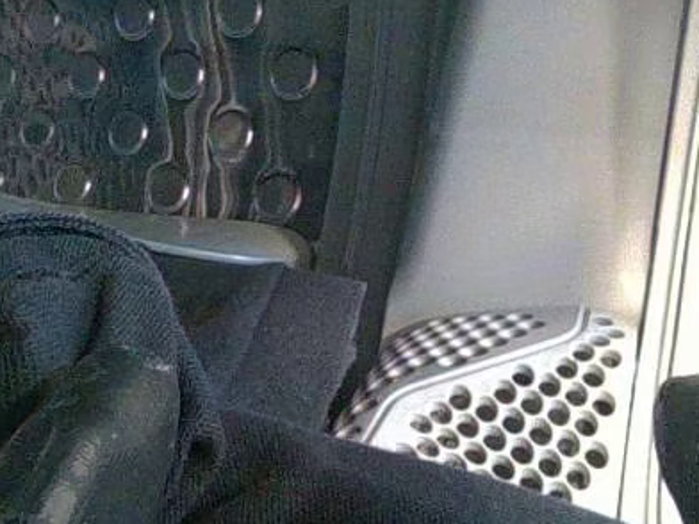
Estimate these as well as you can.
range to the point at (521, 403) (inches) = 6.9
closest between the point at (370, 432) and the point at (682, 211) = point at (370, 432)
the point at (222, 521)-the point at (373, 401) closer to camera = point at (222, 521)
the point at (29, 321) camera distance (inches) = 3.8
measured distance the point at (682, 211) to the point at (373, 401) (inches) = 4.2
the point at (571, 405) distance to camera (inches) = 6.9
